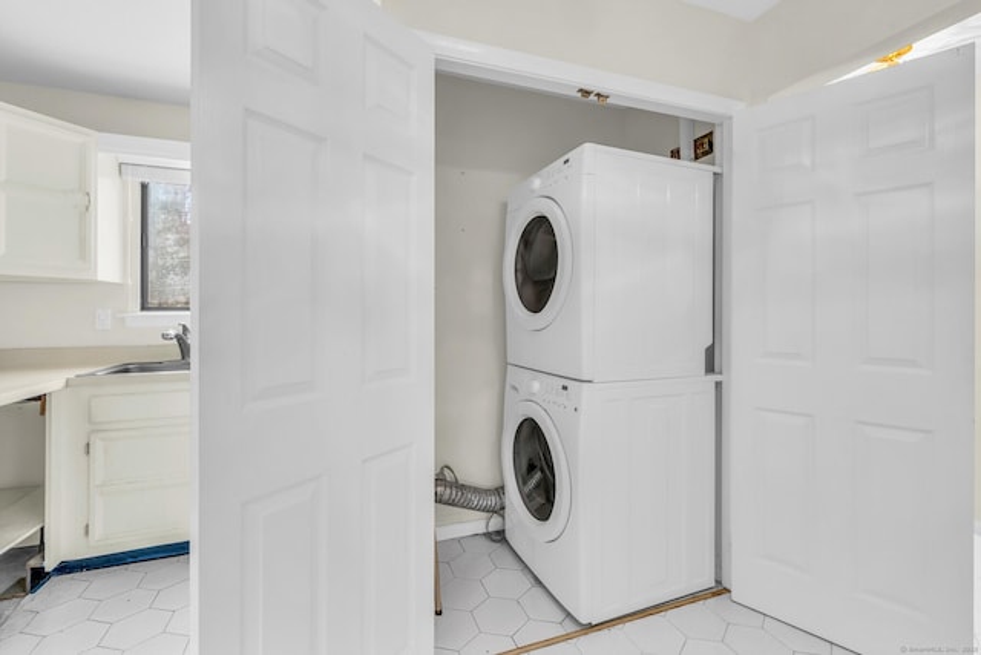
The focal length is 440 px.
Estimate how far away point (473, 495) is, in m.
2.29
